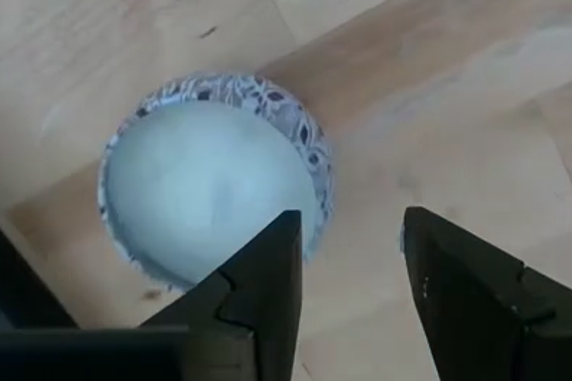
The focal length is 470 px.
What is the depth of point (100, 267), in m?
0.181
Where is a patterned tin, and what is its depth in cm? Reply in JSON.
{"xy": [207, 181], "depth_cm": 12.8}
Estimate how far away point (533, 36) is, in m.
0.138
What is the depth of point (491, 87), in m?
0.144
